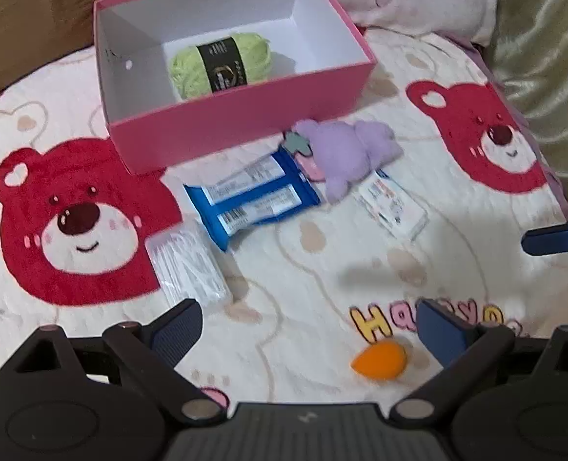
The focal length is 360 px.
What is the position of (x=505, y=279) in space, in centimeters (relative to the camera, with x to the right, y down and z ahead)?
(27.2, 6.3, 38.7)

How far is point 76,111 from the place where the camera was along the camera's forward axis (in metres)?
0.397

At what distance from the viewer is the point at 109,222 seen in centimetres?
35.9

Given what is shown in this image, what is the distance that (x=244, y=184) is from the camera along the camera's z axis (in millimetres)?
373

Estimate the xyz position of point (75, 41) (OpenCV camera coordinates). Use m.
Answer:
(-0.300, -0.263, 0.402)

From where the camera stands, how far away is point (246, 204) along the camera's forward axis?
1.201 ft

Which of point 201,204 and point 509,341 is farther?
point 201,204

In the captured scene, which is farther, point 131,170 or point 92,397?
point 131,170

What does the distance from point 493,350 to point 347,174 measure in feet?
1.077

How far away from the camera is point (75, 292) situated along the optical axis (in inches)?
12.79

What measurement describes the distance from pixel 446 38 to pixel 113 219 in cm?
57.7

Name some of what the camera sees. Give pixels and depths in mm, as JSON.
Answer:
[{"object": "orange sponge", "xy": [380, 360], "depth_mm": 314}]

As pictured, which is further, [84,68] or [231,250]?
[84,68]

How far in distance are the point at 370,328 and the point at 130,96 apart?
0.400 m

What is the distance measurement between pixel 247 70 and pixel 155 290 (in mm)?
256

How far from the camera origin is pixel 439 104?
1.545ft

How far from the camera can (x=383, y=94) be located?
467 millimetres

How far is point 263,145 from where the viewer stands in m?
0.421
